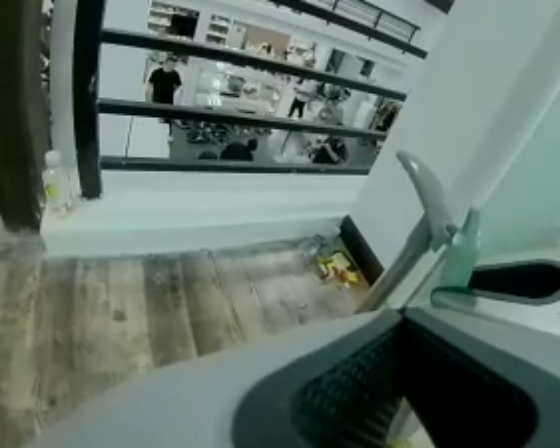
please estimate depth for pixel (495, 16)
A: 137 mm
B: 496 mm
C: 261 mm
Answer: B
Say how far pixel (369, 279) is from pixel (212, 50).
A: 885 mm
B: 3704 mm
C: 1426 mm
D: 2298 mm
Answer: A
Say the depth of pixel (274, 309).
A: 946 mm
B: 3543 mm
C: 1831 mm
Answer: A
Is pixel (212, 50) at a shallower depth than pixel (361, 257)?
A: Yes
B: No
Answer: A
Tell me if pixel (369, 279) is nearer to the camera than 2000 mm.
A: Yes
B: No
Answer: A
